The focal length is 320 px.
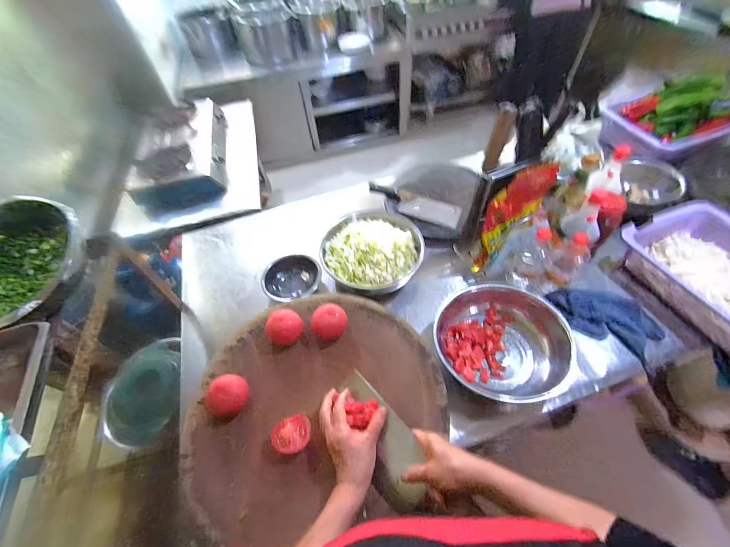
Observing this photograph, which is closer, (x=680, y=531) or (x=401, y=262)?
(x=401, y=262)

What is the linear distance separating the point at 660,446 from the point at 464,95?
96.62 inches

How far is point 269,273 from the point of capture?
82.9 cm

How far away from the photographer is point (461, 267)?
0.86 metres

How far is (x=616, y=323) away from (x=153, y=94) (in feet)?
8.25

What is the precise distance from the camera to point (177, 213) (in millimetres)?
1303

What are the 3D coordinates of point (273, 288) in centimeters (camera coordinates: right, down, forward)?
(-23.0, 3.7, 81.5)

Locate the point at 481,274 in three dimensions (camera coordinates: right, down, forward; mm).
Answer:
(291, 3, 806)

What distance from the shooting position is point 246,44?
2.02 metres

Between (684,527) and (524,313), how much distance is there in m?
1.27

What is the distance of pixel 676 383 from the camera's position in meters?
1.28

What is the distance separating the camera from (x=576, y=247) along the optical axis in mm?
684

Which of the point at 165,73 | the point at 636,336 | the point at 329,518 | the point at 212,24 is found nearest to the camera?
the point at 329,518

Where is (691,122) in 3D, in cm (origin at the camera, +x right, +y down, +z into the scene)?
(101.8, -47.1, 100.6)

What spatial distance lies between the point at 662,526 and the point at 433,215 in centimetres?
150.6

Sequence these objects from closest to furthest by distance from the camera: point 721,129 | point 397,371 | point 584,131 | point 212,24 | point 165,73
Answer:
1. point 397,371
2. point 721,129
3. point 584,131
4. point 165,73
5. point 212,24

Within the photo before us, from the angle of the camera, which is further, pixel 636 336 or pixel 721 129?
pixel 721 129

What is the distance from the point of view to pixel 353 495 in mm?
458

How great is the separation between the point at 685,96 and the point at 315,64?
1988 mm

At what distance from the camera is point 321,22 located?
206.1cm

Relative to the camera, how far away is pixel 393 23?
2.18 meters

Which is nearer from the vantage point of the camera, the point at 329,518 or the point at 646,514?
the point at 329,518

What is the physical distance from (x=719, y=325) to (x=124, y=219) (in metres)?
1.83
